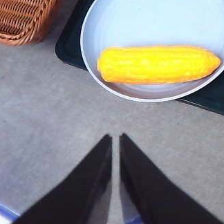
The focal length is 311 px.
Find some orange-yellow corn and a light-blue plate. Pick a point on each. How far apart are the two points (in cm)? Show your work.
Orange-yellow corn: at (158, 64), depth ~ 34.1 cm
Light-blue plate: at (164, 0), depth ~ 42.1 cm
Difference across the image ~ 9.0 cm
Depth difference = 42.1 - 34.1 = 8.0 cm
Total distance = sqrt(difference across the image**2 + depth difference**2) = sqrt(9.0**2 + 8.0**2) = 12.0 cm
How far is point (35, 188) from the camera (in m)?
0.376
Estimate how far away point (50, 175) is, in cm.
37.7
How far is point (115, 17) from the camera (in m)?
0.425
